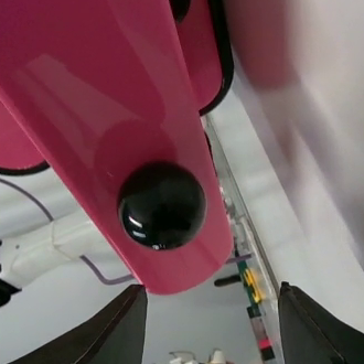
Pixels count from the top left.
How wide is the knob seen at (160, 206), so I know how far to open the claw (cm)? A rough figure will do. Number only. 3
